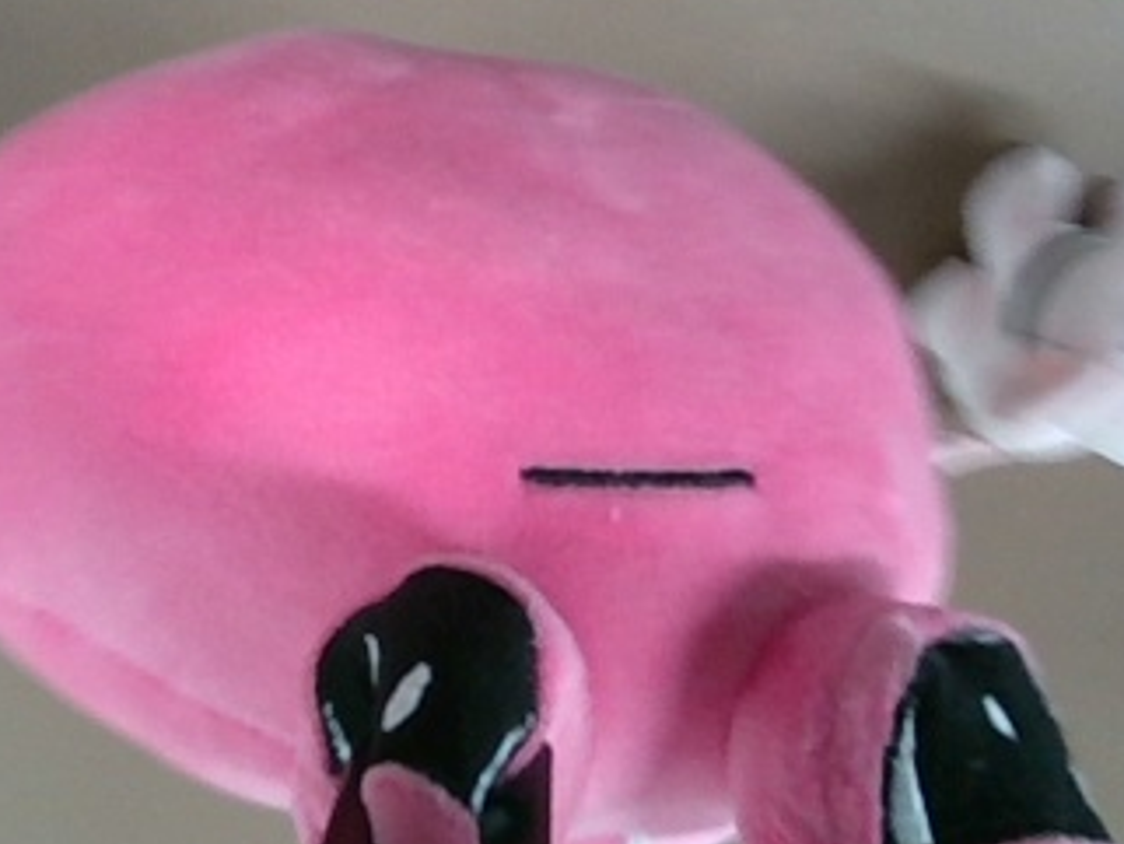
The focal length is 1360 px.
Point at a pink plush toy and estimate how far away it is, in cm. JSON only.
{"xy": [407, 418], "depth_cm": 19.1}
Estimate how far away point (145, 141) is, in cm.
20.7
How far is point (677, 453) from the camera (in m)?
0.194
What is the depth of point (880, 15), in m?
0.531
